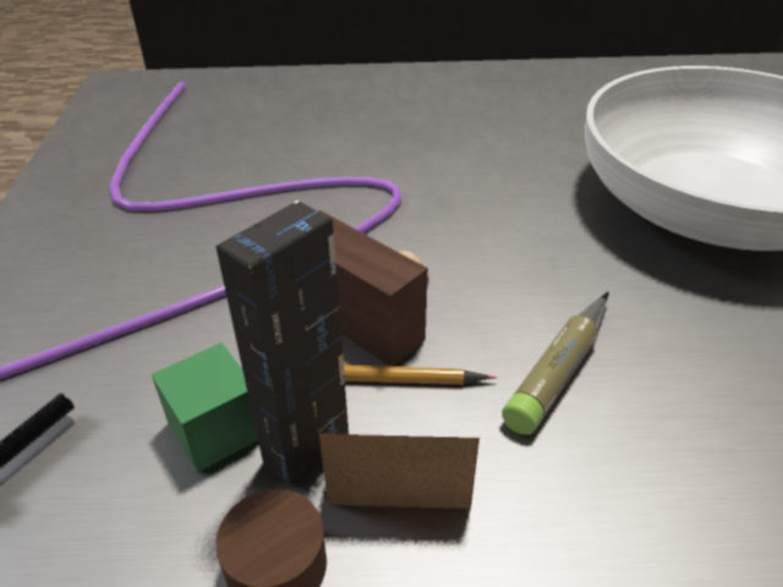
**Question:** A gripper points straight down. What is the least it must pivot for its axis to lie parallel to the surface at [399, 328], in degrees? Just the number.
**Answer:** 0

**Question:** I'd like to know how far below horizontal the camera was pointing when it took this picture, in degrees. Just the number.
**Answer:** 41

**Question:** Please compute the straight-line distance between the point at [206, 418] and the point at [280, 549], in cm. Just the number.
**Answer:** 6.4

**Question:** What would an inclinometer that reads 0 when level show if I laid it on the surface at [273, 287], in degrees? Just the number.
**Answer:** 90

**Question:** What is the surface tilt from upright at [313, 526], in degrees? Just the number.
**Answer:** 90

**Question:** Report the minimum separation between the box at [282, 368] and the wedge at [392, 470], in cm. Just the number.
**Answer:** 0.3

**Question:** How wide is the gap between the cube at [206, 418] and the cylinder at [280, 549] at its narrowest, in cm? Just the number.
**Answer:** 3.7

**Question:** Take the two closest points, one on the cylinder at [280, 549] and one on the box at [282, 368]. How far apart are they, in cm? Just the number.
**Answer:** 1.6

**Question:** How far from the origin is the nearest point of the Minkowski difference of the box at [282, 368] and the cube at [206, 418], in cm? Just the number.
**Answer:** 1.0

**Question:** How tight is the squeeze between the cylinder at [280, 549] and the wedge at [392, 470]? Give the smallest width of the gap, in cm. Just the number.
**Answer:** 1.2

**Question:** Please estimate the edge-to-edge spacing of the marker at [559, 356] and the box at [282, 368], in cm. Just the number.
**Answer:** 6.8

